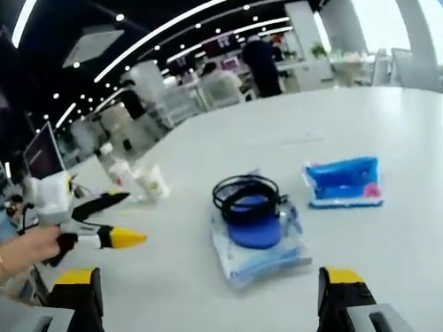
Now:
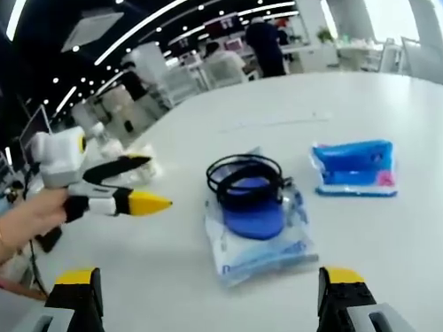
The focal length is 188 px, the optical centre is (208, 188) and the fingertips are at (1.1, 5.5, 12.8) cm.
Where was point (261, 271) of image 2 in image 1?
[263, 274]
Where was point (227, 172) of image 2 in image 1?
[229, 192]
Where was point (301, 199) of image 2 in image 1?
[296, 213]
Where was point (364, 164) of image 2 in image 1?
[352, 179]
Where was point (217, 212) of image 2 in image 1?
[222, 226]
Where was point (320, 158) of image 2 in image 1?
[312, 176]
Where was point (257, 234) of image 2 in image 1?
[258, 244]
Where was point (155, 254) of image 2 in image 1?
[166, 265]
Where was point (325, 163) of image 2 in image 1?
[317, 180]
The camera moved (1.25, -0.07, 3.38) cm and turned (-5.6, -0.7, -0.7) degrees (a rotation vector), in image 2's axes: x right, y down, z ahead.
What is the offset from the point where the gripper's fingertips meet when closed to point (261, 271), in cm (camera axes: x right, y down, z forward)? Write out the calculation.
Match in image 1: (263, 274)
Lens distortion: too large to triangulate
Depth by eye ≈ 17.9 cm
Right of the camera ≈ 5.5 cm
Down from the camera ≈ 8.8 cm
From the fingertips = (right, down, depth) - fingertips = (5.5, 8.8, 17.9) - (1.1, 5.5, 12.8) = (4.4, 3.3, 5.1) cm
Between the fingers? no
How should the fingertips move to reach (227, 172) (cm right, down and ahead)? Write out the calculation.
Match in image 1: (229, 192)
Lens distortion: small
With the camera's turn undone = (229, 192) rotated by (5.6, 0.7, 0.7) degrees = (231, 174)
Disparity in x = 231 - 227 = 4 px, too small to triangulate
Depth by eye ≈ 31.2 cm
Right of the camera = (x - centre x) · depth / focal length = (227 - 208) · 31.2 / 188 = 3.2 cm
Down from the camera = (y - centre y) · depth / focal length = (172 - 188) · 31.2 / 188 = -2.7 cm
From the fingertips = (right, down, depth) - fingertips = (3.2, -2.7, 31.2) - (1.1, 5.5, 12.8) = (2.1, -8.2, 18.4) cm
Between the fingers? no
